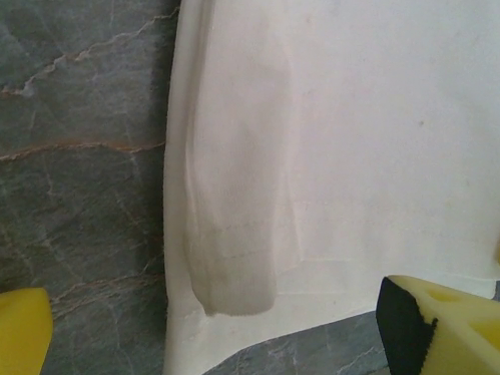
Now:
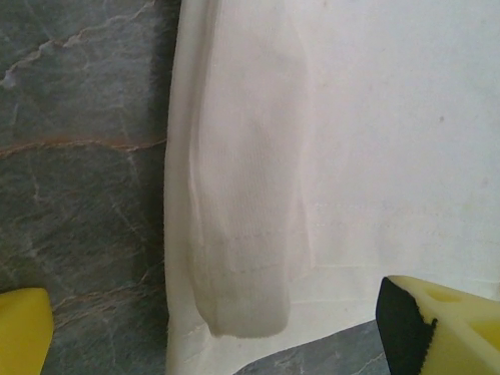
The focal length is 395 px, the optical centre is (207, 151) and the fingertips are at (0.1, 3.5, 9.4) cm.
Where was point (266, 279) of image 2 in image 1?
[253, 263]
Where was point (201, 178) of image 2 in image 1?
[196, 176]
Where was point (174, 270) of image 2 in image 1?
[173, 259]
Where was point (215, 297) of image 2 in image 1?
[209, 280]
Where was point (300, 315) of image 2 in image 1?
[290, 305]
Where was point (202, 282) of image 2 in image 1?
[198, 267]
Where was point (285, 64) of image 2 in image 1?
[270, 74]
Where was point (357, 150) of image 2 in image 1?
[341, 153]
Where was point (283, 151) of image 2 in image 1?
[269, 152]
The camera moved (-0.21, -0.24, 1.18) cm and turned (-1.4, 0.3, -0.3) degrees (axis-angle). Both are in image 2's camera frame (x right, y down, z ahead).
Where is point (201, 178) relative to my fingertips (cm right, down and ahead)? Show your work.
Match in image 1: (196, 176)
Lens distortion: small
Without the rotation = (196, 176) rotated by (1.4, -0.3, 0.3) degrees = (194, 166)
Shift in y = 166 - 178 = -12 px
Pixels from centre = 166 - 151 = 15 px
Depth = (focal length · move down - pixels from centre · move ahead) / shift = (395 · (-0.24) - 15 · 1.18) / (-12) = (-94.8 - 17.7) / (-12) = -112.5 / (-12) = 9.4 cm
Right of the camera = (x - centre x) · depth / focal length = (201 - 207) · 9.4 / 395 = -0.1 cm
Down from the camera = (y - centre y) · depth / focal length = (178 - 151) · 9.4 / 395 = 0.6 cm
Offset = (right, down, depth) - fingertips = (-0.1, 0.6, 9.4) - (0.1, 3.5, 9.4) = (-0.2, -2.9, 0.0) cm
Between the fingers? no
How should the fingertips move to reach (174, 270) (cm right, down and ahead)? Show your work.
Match in image 1: (173, 259)
Lens distortion: small
Without the rotation = (173, 259) rotated by (1.4, -0.3, 0.3) degrees = (171, 249)
Shift in y = 249 - 270 = -21 px
Pixels from centre = 249 - 151 = 98 px
Depth = (focal length · move down - pixels from centre · move ahead) / shift = (395 · (-0.24) - 98 · 1.18) / (-21) = (-94.8 - 115.64) / (-21) = -210.44 / (-21) = 10.0 cm
Right of the camera = (x - centre x) · depth / focal length = (174 - 207) · 10.0 / 395 = -0.8 cm
Down from the camera = (y - centre y) · depth / focal length = (270 - 151) · 10.0 / 395 = 3.0 cm
Offset = (right, down, depth) - fingertips = (-0.8, 3.0, 10.0) - (0.1, 3.5, 9.4) = (-0.9, -0.5, 0.6) cm
Between the fingers? maybe
